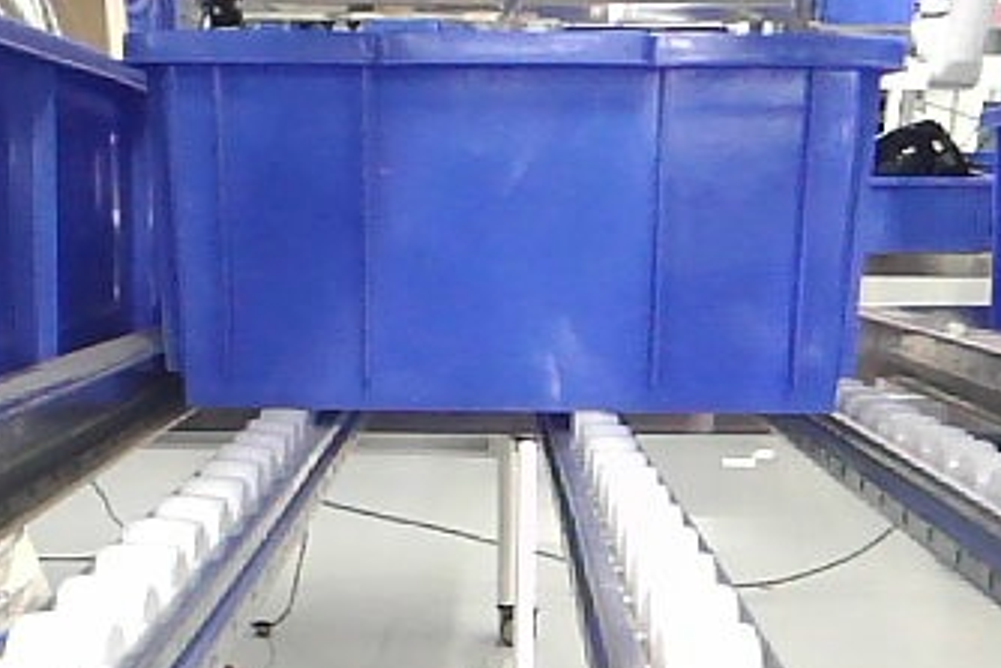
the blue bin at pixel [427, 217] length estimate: 12.4 inches
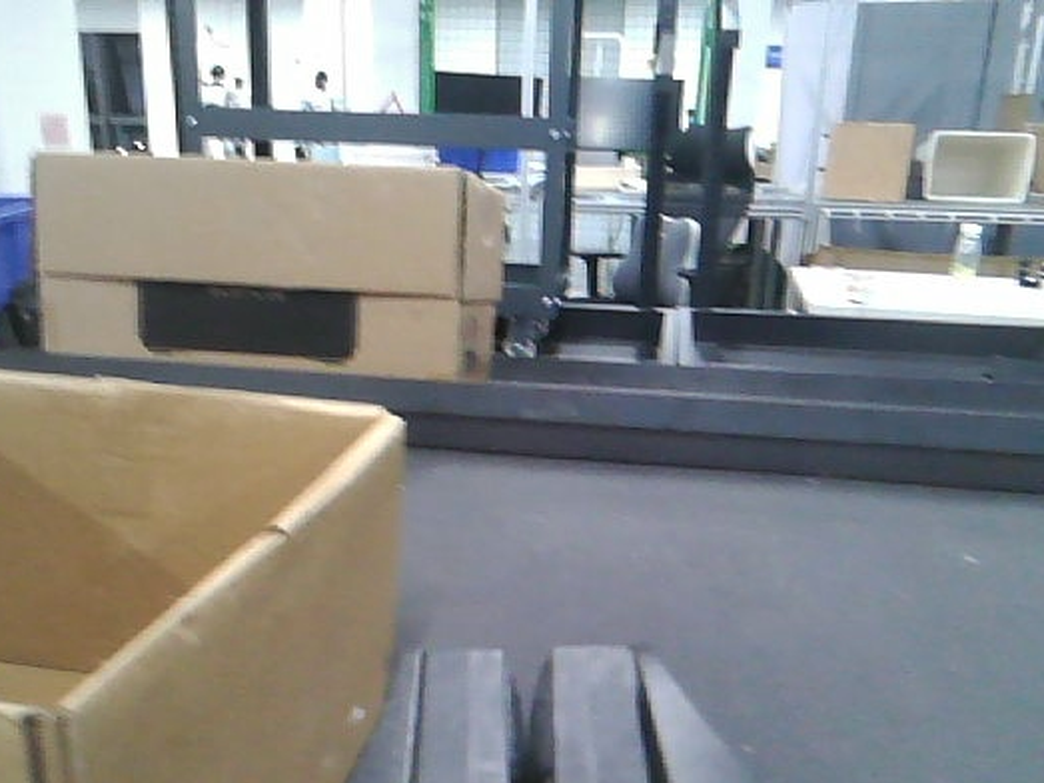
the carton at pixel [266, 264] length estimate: 19.9 inches
